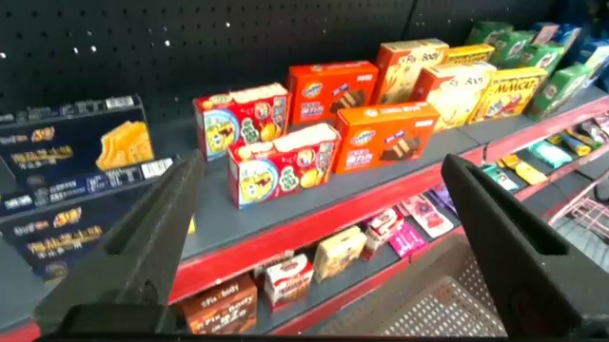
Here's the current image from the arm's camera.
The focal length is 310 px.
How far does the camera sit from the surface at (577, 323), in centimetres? Approximately 6.4cm.
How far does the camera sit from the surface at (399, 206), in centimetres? Approximately 102.1cm.
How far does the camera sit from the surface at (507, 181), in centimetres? Approximately 120.4cm.
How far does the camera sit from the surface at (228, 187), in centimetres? Approximately 44.7cm.
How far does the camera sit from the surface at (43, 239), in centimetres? Approximately 29.5cm.
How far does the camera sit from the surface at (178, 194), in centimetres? Approximately 9.9cm.
